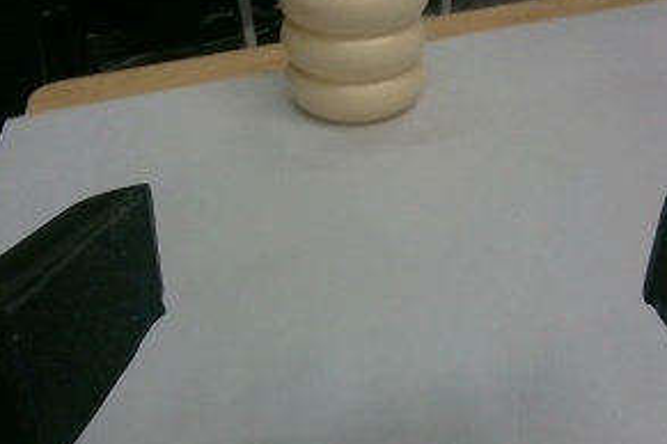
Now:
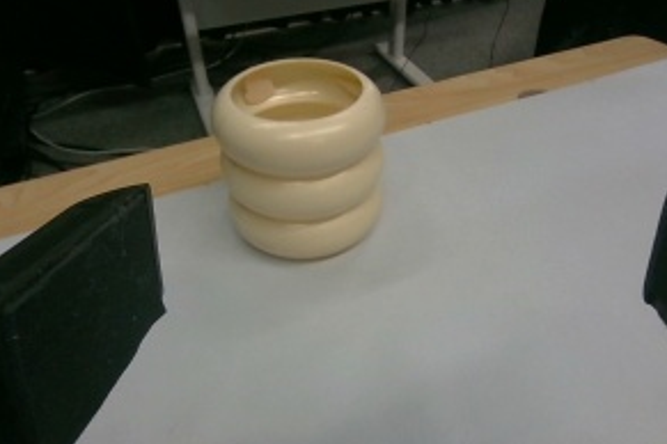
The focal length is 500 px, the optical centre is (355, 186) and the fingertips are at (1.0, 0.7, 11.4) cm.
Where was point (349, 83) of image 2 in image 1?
out of view
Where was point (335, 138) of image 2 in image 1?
out of view
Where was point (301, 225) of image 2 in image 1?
[349, 86]
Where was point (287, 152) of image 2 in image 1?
[341, 9]
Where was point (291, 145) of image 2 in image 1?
[345, 3]
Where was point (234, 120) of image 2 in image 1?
out of view
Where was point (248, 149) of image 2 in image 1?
[308, 7]
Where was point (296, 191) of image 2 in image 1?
[347, 49]
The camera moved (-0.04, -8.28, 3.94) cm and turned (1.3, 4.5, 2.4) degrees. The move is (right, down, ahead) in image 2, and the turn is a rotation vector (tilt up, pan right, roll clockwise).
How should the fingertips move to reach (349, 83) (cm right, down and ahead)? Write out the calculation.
In image 1: out of view, so can't triangulate
Depth by eye ≈ 32.0 cm
Right of the camera = (x - centre x) * depth / focal length = (349 - 355) * 32.0 / 500 = -0.4 cm
Down from the camera = (y - centre y) * depth / focal length = (83 - 186) * 32.0 / 500 = -6.6 cm
From the fingertips = (right, down, depth) - fingertips = (-0.4, -6.6, 32.0) - (1.0, 0.7, 11.4) = (-1.4, -7.3, 20.6) cm
Between the fingers? no
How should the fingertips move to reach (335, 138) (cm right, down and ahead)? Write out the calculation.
In image 1: out of view, so can't triangulate
Depth by eye ≈ 26.9 cm
Right of the camera = (x - centre x) * depth / focal length = (335 - 355) * 26.9 / 500 = -1.1 cm
Down from the camera = (y - centre y) * depth / focal length = (138 - 186) * 26.9 / 500 = -2.6 cm
From the fingertips = (right, down, depth) - fingertips = (-1.1, -2.6, 26.9) - (1.0, 0.7, 11.4) = (-2.1, -3.3, 15.5) cm
Between the fingers? no
